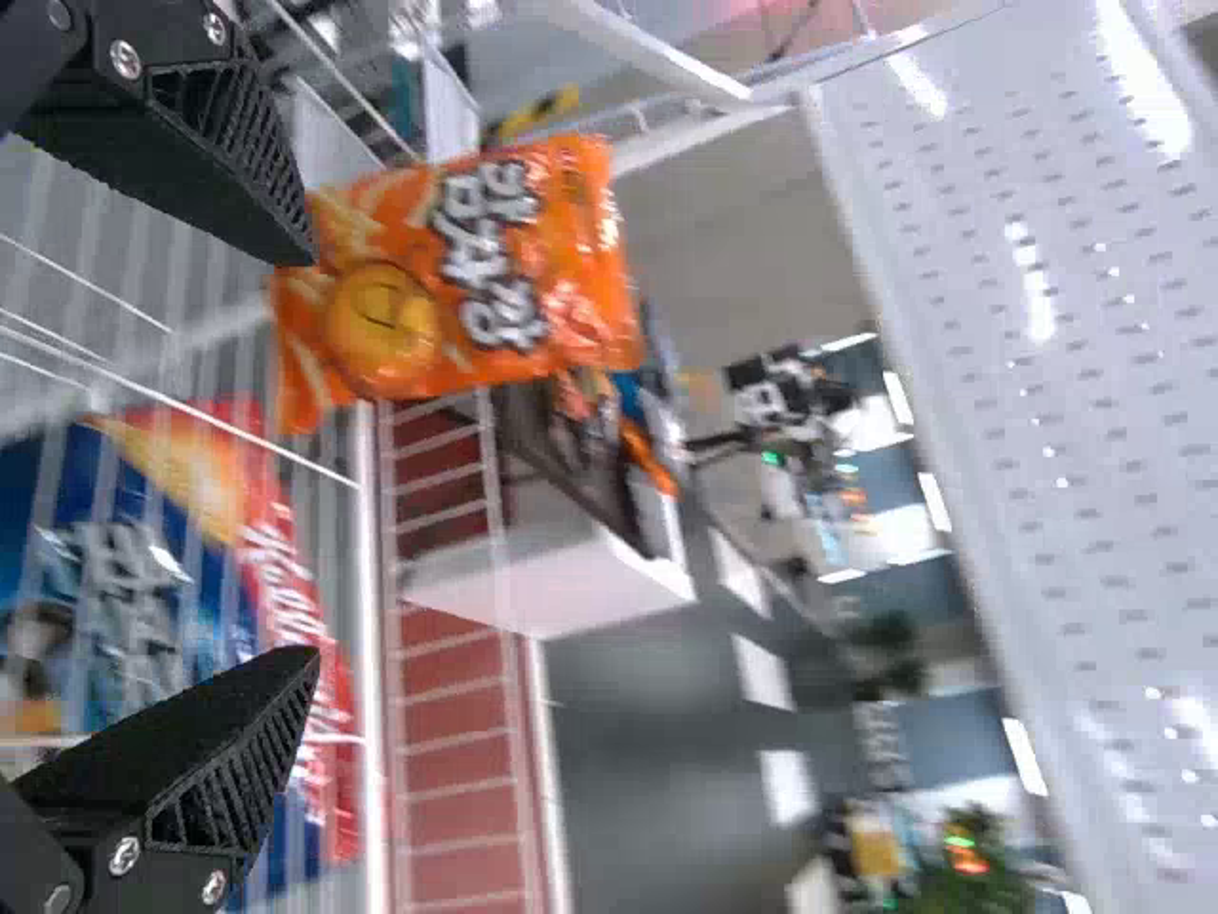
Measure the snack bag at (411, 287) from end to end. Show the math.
Actual size ≈ 21.3 cm
Endpoints: (277, 314), (621, 247)
Size in pixels = √((621 − 277)² + (314 − 247)²) = 350 px
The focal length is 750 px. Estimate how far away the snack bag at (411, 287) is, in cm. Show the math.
Distance from the camera = focal length × actual size / size in pixels = 750 × 21.3 / 350 = 45.6 cm
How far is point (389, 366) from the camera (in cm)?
44.6
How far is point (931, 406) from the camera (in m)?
0.380
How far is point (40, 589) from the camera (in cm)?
36.5
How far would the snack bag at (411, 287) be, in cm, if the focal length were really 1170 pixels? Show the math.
Distance from the camera = focal length × actual size / size in pixels = 1170 × 21.3 / 350 = 71.2 cm
